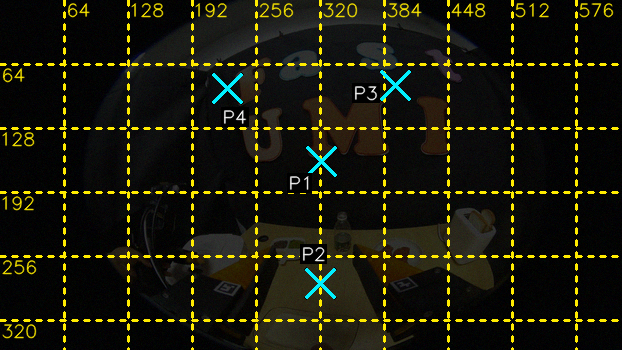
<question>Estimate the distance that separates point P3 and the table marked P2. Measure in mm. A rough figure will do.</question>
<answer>The estimated distance from the table marked P2 to point P3 is 943 mm.</answer>
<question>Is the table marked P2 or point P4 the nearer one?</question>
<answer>Of the table marked P2 and point P4, the camera is closer to the table marked P2.</answer>
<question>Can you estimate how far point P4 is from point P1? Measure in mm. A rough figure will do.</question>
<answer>Point P1 and point P4 sit about 820 mm from each other.</answer>
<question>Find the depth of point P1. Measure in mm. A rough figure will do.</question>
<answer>Measured from the camera, point P1 is 735 mm away.</answer>
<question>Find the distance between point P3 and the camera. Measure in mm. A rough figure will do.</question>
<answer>The camera sees point P3 at a depth of 521 mm.</answer>
